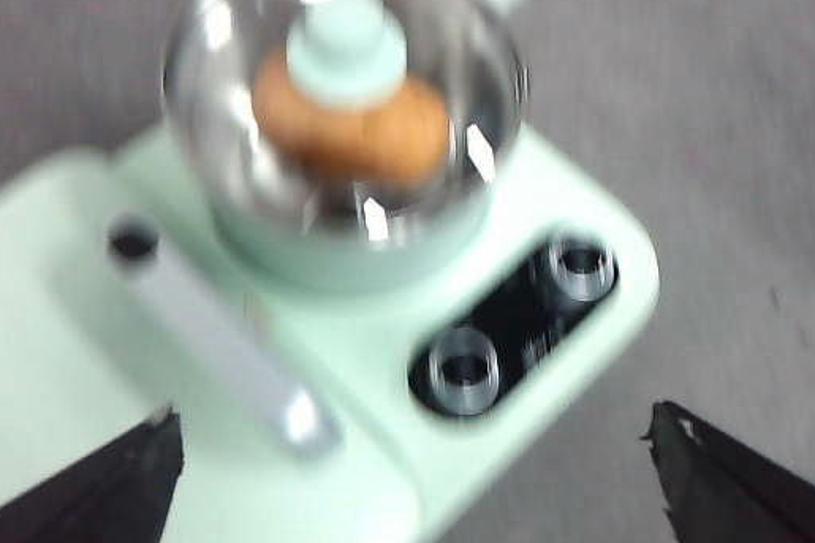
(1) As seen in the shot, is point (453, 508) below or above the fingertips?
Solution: below
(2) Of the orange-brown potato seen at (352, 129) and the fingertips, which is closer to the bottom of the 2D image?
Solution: the fingertips
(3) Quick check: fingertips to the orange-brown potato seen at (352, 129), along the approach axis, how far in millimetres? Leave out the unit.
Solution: 206
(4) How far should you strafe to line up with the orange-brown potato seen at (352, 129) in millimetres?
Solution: left: 30
